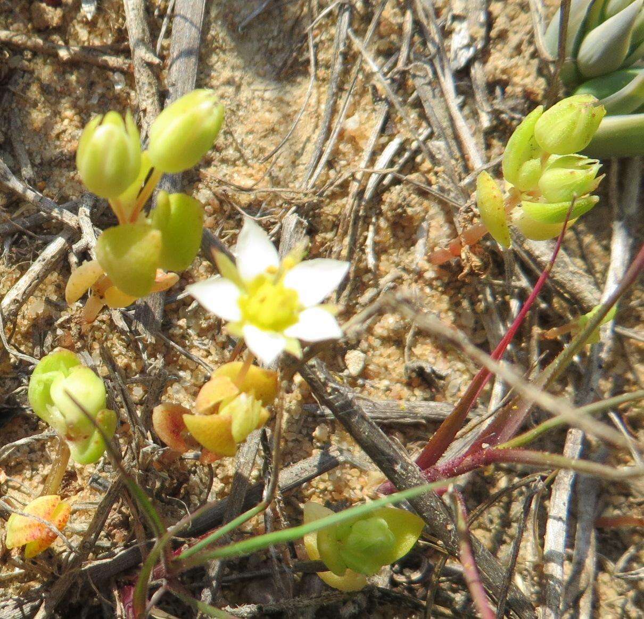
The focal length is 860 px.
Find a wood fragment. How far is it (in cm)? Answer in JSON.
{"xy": [405, 477], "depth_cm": 6.2}
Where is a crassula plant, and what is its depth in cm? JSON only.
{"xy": [129, 193], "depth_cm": 5.4}
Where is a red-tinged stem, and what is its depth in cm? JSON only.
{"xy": [481, 376], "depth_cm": 6.2}
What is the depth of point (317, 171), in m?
0.08
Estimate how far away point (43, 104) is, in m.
0.07
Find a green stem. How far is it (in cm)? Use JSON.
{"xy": [305, 527], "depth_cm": 5.1}
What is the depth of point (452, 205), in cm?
7.7
